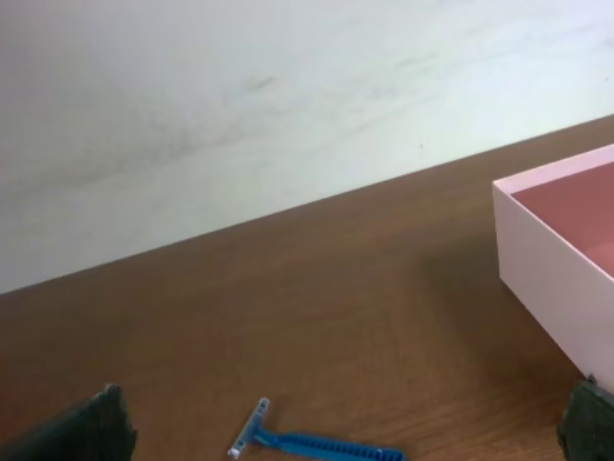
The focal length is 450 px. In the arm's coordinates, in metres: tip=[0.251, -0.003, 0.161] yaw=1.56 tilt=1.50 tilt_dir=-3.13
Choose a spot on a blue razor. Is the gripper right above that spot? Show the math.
Blue razor: pixel (315, 445)
Spot straight below the gripper: below the image
Error right in the image ≈ -0.065 m
Error up in the image ≈ 0.119 m
Image right, in the arm's axes = (cos(yaw), sin(yaw)) = (cos(1.56), sin(1.56)) = (0.011, 1.000)
Image up, in the arm's axes = (-sin(yaw), cos(yaw)) = (-1.000, 0.011)
Move = error right × image right + error up × image up = -0.065 × (0.011, 1.000) + 0.119 × (-1.000, 0.011) = (-0.120, -0.064) m
New position = tip + move = (0.251, -0.003) + (-0.120, -0.064) = (0.131, -0.067) m
Distance to move = √((-0.120)² + (-0.064)²) = 0.136 m
Lined up (within 0.02 m)? 0.136 ≥ 0.02, so no
